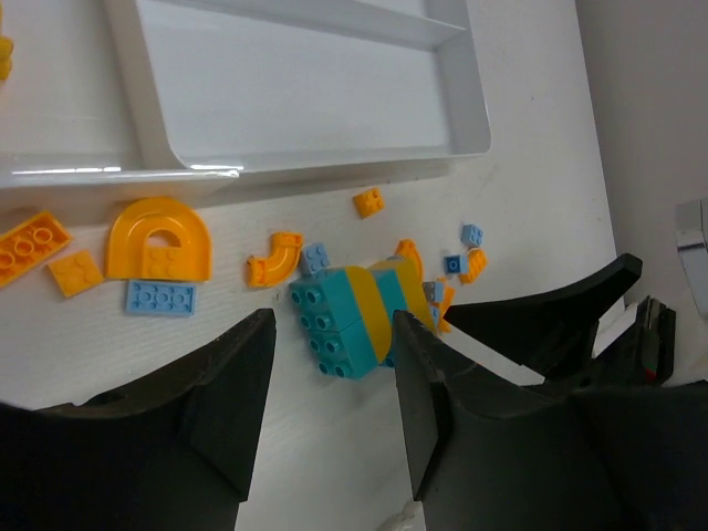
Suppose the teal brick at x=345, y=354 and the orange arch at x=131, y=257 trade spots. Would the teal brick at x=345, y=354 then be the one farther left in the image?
yes
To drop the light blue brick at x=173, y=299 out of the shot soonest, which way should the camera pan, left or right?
right
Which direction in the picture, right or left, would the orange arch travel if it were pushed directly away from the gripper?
left
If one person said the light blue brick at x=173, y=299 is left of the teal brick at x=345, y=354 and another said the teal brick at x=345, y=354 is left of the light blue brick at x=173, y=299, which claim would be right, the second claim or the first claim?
the first claim
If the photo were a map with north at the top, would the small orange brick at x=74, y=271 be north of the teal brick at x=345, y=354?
yes
